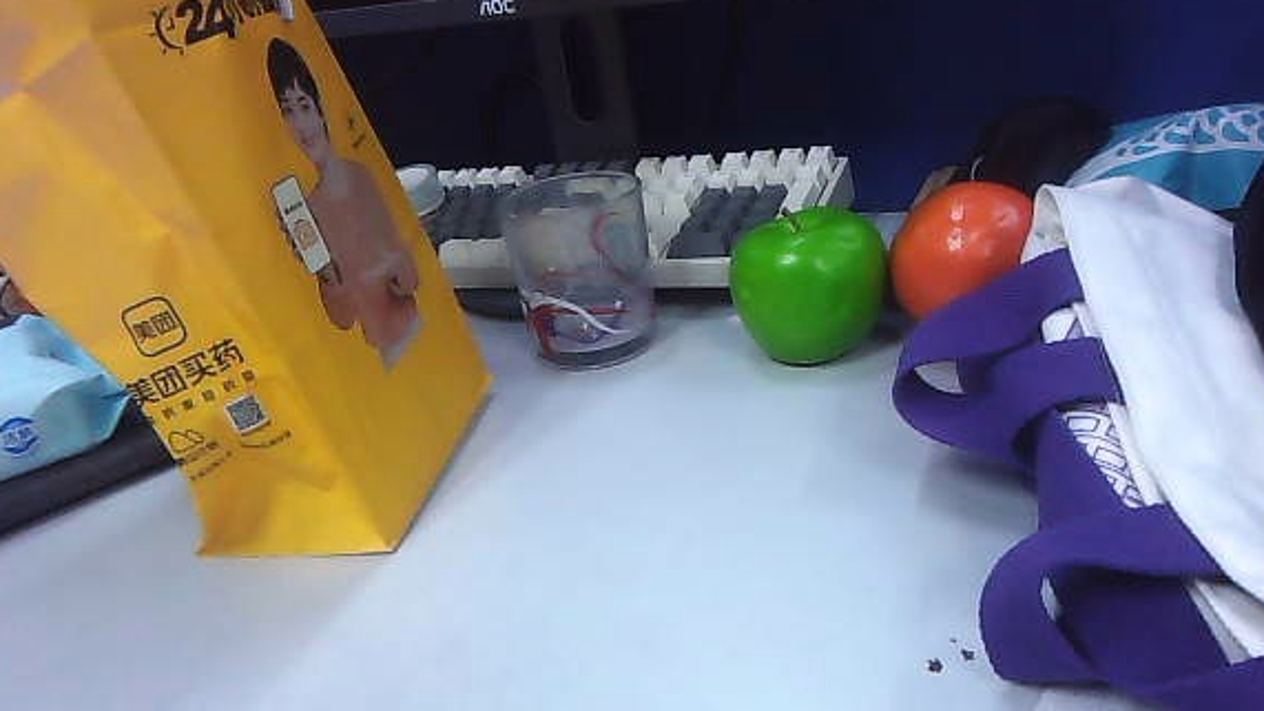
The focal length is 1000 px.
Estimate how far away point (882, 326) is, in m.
0.543
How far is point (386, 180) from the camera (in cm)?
44.9
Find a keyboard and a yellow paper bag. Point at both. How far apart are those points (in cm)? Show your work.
Keyboard: pixel (705, 202), depth ≈ 62.7 cm
Yellow paper bag: pixel (169, 165), depth ≈ 33.9 cm
Gap across the image ≈ 20.1 cm
Depth gap = 62.7 − 33.9 = 28.8 cm
Distance = √(gap across the image² + depth gap²) = √(20.1² + 28.8²) = 35.1 cm
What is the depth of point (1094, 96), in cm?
62.6
